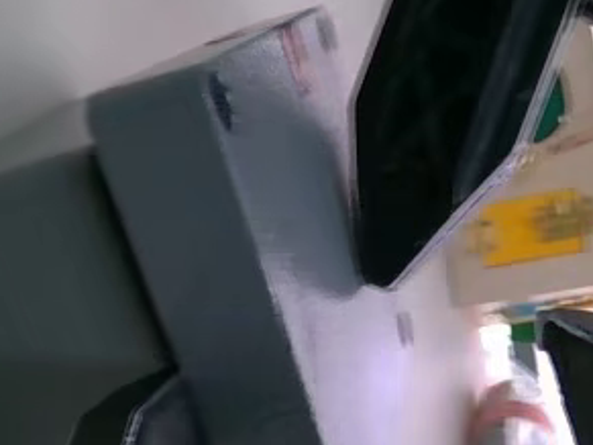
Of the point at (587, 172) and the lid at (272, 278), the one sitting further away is the point at (587, 172).
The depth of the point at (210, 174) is 8.8cm.
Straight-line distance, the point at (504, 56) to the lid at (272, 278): 6.0cm.
